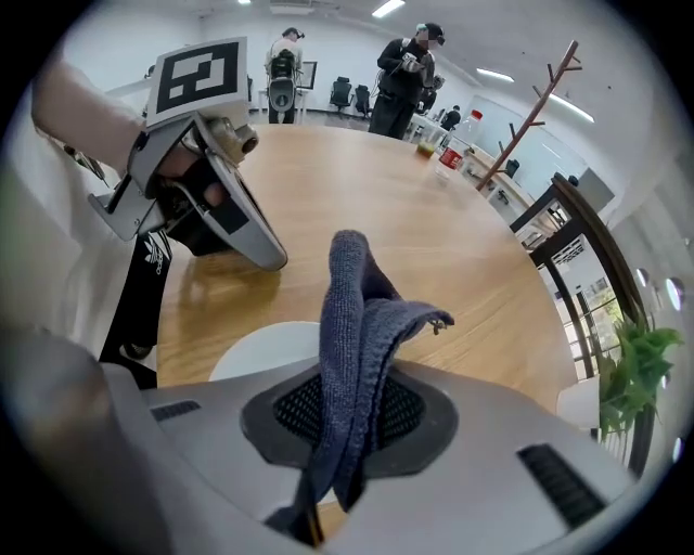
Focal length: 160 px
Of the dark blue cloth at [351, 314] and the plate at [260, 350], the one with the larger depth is the plate.
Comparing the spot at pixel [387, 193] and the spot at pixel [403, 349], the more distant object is the spot at pixel [387, 193].
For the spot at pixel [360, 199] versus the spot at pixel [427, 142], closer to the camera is the spot at pixel [360, 199].
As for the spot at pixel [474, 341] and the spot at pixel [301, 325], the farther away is the spot at pixel [474, 341].
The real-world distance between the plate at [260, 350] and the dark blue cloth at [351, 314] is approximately 89 millimeters.
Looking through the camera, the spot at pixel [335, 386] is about 72 millimeters away.
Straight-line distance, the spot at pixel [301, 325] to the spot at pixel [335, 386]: 70 millimeters.
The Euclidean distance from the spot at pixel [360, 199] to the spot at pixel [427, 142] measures 488 millimeters.
